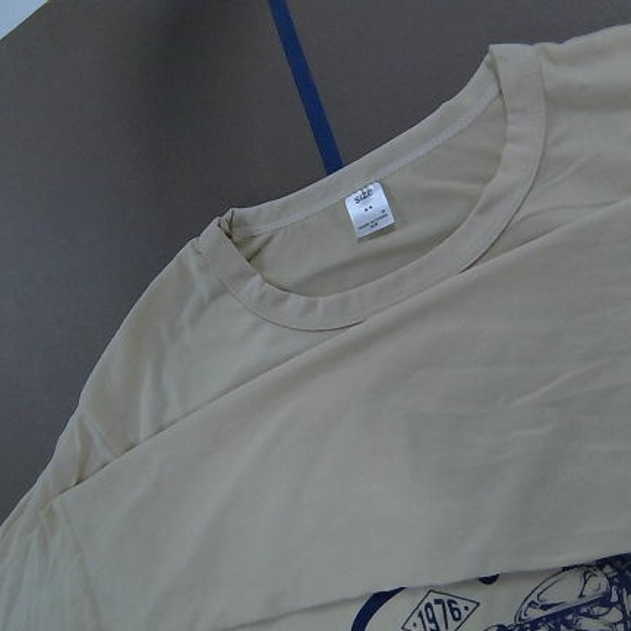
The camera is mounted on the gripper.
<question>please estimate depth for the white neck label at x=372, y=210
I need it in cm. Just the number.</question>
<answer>34.2</answer>
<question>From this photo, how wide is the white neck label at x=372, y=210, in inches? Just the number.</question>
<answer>0.8</answer>
